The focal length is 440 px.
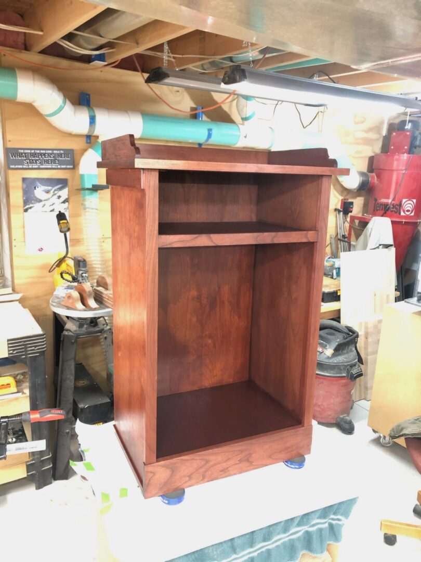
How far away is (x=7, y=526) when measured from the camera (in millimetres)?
2061

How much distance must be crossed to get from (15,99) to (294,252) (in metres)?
1.82

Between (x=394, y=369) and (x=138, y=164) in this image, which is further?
(x=394, y=369)

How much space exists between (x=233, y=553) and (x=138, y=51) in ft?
7.16

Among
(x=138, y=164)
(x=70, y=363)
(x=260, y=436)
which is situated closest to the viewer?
(x=138, y=164)

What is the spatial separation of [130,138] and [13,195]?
1871 millimetres

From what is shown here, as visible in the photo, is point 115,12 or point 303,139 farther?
point 303,139

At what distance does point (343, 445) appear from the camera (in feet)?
4.00

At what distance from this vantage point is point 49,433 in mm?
2637

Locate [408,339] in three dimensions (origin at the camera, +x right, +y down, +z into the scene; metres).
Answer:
(1.13, 0.33, 2.52)

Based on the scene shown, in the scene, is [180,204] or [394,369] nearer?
[180,204]

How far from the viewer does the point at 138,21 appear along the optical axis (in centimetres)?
186

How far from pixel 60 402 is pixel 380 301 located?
94.8 inches

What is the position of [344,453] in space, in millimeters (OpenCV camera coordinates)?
(359, 463, 1186)

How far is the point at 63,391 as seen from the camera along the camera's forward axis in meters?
2.29

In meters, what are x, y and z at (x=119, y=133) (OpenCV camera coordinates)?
(-0.53, -0.86, 2.57)

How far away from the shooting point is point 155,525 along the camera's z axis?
928 mm

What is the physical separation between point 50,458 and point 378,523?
168cm

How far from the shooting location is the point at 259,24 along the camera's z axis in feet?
2.91

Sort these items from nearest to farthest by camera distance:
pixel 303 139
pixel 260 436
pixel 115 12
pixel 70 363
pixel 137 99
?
pixel 260 436 < pixel 115 12 < pixel 70 363 < pixel 137 99 < pixel 303 139

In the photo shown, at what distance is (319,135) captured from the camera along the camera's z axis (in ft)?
11.5

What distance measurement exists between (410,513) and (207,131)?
95.5 inches

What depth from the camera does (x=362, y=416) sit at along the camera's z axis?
3113 millimetres
